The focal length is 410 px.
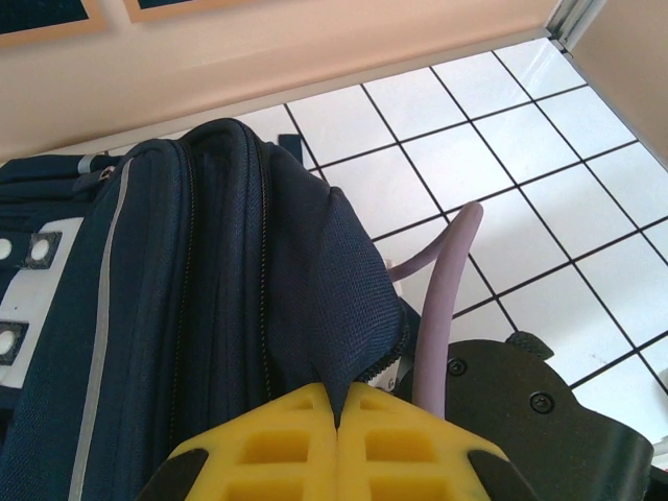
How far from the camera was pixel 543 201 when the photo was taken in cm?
45.5

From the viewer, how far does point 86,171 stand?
354 mm

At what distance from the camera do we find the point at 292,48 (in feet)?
1.526

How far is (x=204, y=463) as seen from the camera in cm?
6.1

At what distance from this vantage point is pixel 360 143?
0.464 m

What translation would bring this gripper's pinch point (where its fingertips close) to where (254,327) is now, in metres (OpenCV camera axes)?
(-0.023, -0.013, 0.022)

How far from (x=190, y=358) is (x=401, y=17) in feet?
1.631

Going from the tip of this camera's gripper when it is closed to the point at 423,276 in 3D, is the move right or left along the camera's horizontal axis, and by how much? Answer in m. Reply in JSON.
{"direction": "right", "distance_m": 0.087}

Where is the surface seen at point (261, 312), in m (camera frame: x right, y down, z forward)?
(-0.020, 0.017, 0.117)

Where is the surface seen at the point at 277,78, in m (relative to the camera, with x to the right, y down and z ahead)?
(-0.066, -0.208, 0.491)

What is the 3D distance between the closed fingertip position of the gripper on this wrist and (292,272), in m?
0.038

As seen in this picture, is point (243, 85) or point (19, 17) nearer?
point (19, 17)

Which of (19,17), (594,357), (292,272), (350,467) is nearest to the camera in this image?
(350,467)

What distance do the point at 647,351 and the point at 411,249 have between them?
0.243 m

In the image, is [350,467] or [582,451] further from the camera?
[582,451]

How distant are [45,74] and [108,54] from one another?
5.8cm

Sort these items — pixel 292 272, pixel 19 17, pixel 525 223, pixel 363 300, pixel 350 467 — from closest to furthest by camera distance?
1. pixel 350 467
2. pixel 363 300
3. pixel 292 272
4. pixel 19 17
5. pixel 525 223

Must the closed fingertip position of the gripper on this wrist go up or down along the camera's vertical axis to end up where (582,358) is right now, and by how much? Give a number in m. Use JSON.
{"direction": "down", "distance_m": 0.064}

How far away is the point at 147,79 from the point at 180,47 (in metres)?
0.049

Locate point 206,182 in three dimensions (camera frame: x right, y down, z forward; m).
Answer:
(-0.045, -0.025, 0.147)

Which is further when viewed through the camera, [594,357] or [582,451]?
[594,357]

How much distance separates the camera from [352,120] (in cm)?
47.7

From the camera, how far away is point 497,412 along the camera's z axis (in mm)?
122

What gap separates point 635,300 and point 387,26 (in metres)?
0.409

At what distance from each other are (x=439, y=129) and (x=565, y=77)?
21.5cm

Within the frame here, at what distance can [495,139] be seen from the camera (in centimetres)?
48.7

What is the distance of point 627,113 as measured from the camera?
54.1 centimetres
